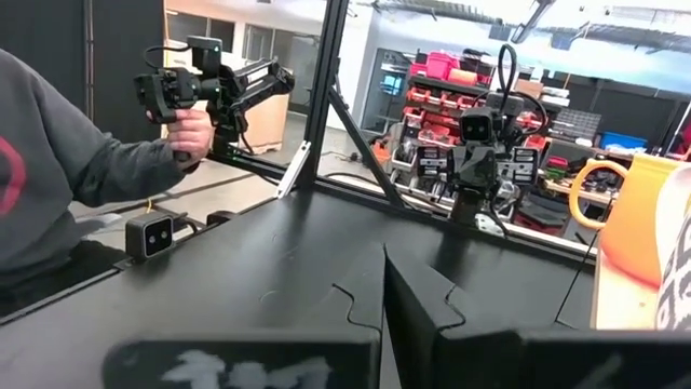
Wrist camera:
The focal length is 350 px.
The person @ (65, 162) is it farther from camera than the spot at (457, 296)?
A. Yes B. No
A.
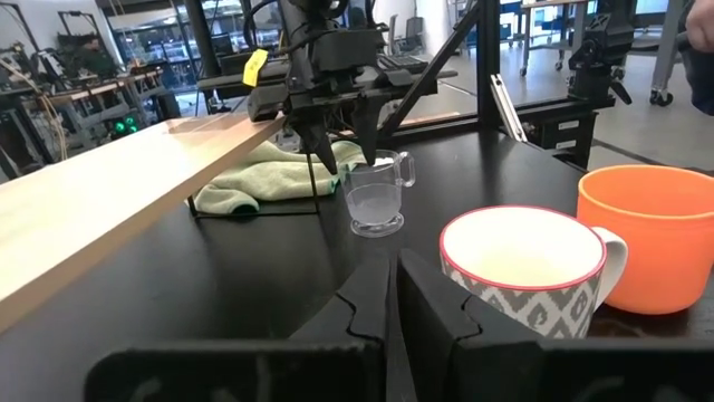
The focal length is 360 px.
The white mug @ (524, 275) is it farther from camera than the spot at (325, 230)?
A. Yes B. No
B.
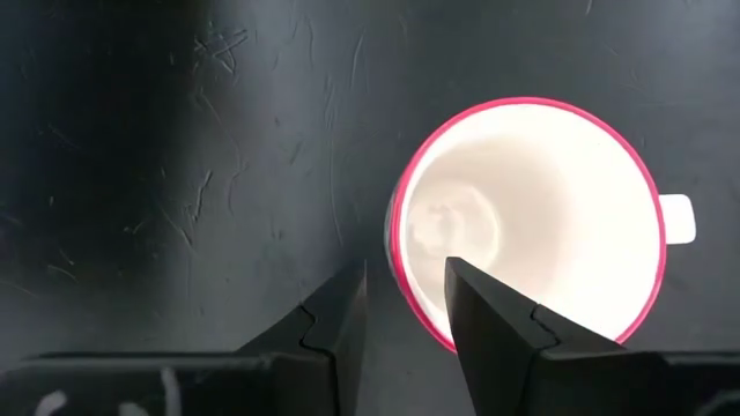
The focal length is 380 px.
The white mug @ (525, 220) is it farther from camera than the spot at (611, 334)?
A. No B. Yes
B.
